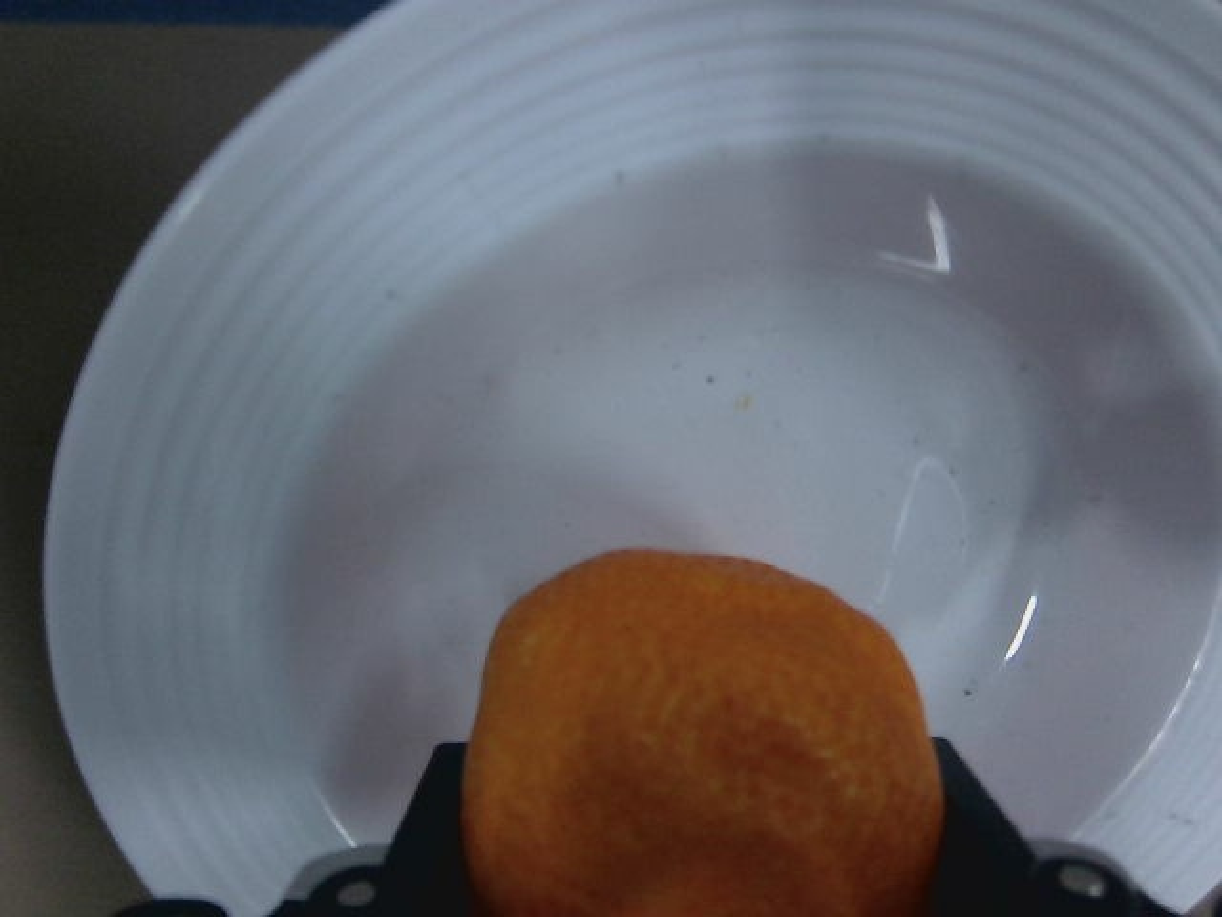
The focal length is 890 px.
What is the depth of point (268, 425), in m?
0.127
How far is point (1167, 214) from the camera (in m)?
0.127
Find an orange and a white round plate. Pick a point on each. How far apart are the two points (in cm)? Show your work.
Orange: at (701, 736), depth ≈ 12.5 cm
White round plate: at (833, 291), depth ≈ 14.8 cm
Gap across the image ≈ 7.1 cm
Depth gap = 14.8 - 12.5 = 2.3 cm
Straight-line distance = sqrt(gap across the image^2 + depth gap^2) = sqrt(7.1^2 + 2.3^2) = 7.5 cm
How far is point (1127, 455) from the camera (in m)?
0.159
